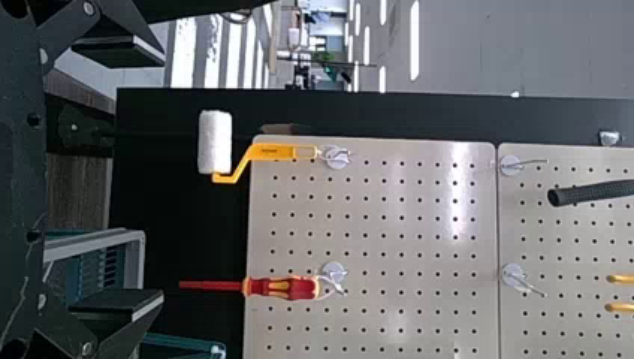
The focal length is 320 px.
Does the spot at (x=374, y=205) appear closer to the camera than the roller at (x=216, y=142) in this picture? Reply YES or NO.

NO

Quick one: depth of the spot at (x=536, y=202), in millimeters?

About 521 millimeters from the camera.

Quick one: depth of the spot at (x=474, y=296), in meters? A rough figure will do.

Maybe 0.51 meters.

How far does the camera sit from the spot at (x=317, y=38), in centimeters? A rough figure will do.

Looks like 575 centimeters.

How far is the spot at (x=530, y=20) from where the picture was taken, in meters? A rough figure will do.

About 2.65 meters.

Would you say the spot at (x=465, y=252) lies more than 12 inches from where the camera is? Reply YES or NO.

YES

